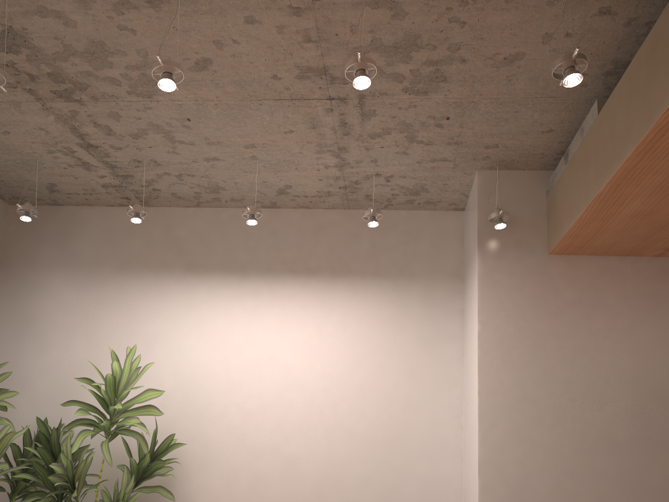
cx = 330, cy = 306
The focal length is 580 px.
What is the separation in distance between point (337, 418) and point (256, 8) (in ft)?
9.37

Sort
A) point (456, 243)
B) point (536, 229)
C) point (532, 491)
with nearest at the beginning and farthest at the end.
point (532, 491), point (536, 229), point (456, 243)

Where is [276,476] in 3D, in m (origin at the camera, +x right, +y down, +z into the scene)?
(-0.40, 1.27, 4.34)

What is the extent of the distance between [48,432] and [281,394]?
168 cm

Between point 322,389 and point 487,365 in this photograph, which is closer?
point 487,365

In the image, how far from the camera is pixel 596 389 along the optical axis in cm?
357

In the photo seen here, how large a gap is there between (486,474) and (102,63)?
3.20 m

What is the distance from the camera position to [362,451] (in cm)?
432

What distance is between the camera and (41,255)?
4.98 metres

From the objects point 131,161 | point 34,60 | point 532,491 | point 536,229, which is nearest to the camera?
point 34,60

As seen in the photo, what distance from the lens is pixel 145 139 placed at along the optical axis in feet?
12.6

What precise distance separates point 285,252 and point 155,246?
1.13m

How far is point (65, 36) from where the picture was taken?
9.44ft

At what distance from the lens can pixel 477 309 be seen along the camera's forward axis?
3772 millimetres

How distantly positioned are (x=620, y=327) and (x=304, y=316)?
2.25 metres

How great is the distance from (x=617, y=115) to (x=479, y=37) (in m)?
0.73

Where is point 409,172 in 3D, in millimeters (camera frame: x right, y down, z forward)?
(564, -953, 4079)

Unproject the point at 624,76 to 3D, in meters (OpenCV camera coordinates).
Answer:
(1.32, -1.03, 2.58)

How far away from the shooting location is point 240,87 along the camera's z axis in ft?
10.5

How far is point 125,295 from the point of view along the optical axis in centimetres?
481

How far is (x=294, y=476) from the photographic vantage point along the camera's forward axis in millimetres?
4326

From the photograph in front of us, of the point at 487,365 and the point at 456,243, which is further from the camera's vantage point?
the point at 456,243

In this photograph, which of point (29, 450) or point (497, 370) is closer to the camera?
point (497, 370)
